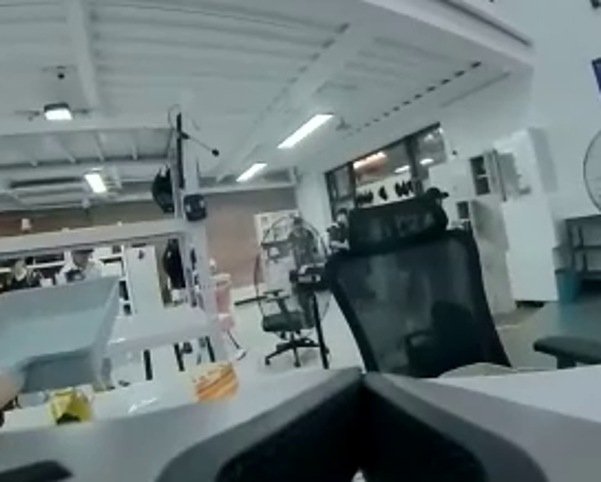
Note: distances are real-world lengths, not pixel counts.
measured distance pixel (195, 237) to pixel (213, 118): 3.14 meters
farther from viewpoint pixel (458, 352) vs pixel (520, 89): pixel (520, 89)
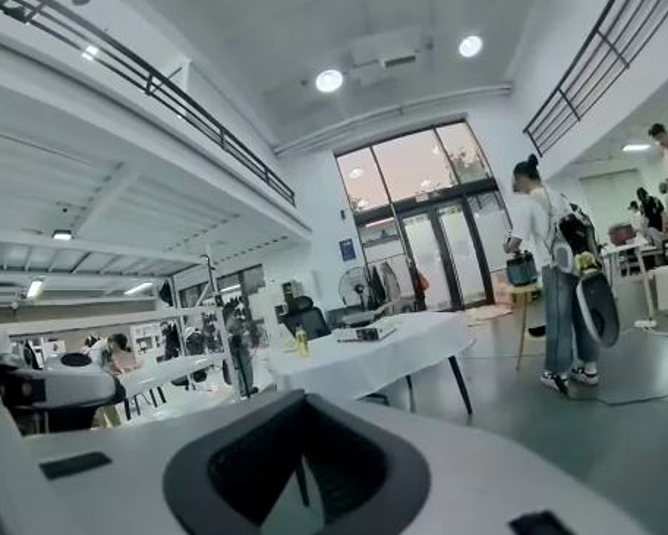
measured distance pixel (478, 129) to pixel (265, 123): 5.07 meters
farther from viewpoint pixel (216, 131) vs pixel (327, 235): pixel (327, 235)
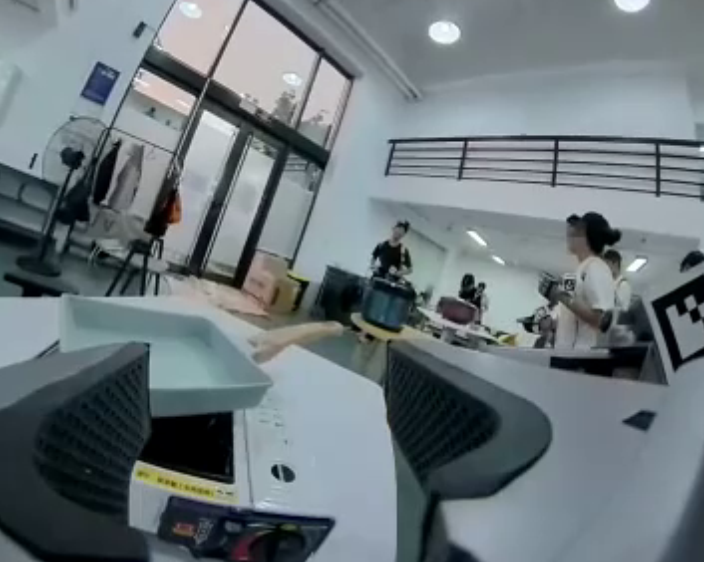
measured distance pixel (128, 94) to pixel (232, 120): 1.52 meters
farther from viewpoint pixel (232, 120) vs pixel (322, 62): pixel (322, 62)
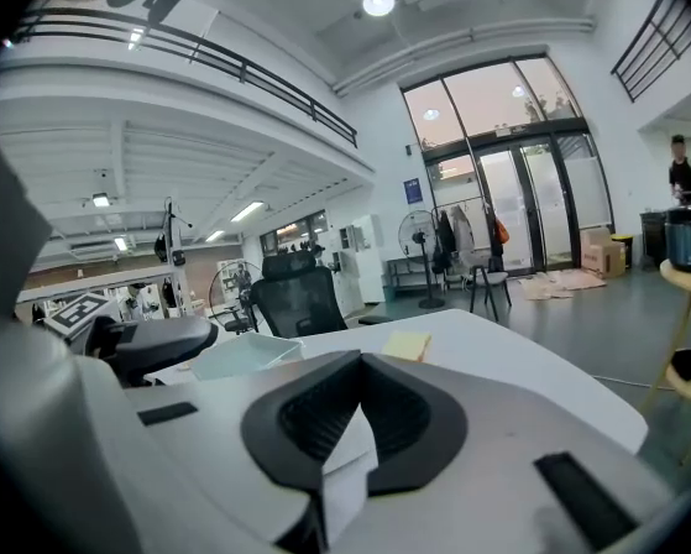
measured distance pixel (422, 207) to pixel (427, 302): 1.73 meters
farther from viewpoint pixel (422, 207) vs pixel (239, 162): pixel (422, 207)
